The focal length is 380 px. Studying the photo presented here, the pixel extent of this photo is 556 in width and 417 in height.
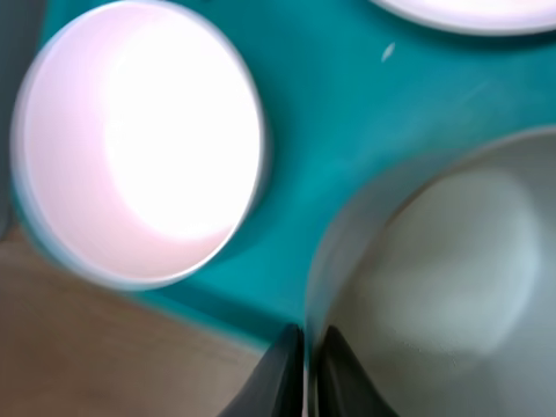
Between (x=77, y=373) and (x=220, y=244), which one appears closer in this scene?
(x=220, y=244)

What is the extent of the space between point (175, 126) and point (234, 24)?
2.47 inches

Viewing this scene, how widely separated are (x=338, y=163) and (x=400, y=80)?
4.9 centimetres

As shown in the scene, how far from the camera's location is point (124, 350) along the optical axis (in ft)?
0.77

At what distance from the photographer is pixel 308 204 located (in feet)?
0.63

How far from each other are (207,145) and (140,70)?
4.7 centimetres

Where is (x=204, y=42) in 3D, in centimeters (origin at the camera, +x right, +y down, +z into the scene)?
(-3.0, -6.8, 15.5)

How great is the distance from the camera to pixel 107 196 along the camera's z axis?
7.74 inches

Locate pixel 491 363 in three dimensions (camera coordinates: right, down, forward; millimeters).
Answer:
(83, 60, 139)

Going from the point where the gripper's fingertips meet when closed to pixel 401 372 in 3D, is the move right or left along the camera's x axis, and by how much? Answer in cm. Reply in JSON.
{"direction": "right", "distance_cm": 3.8}

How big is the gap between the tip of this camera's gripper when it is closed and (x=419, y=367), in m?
0.07

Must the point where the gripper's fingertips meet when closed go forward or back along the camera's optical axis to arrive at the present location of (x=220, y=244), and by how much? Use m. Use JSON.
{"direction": "forward", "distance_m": 0.064}

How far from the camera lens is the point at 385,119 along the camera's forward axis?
178 mm

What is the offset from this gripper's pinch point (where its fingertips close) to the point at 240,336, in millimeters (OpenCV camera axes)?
(-26, 30, 98)

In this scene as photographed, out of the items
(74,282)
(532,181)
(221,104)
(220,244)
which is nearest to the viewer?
(532,181)

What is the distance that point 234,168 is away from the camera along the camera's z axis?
186 millimetres

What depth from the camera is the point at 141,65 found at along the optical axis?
0.18m

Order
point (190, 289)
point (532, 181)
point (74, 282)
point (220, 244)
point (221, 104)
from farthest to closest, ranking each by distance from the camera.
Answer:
1. point (74, 282)
2. point (190, 289)
3. point (221, 104)
4. point (220, 244)
5. point (532, 181)

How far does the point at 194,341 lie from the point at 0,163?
0.16 m

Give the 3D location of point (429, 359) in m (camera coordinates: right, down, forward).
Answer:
(0.059, 0.058, 0.141)

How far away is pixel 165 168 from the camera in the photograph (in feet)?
0.64

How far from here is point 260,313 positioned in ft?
0.66

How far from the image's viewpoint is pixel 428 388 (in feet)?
0.45

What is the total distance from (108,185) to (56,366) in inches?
5.46

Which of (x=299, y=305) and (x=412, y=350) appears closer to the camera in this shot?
(x=412, y=350)

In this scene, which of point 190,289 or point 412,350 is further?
point 190,289

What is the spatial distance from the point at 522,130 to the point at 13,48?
274mm
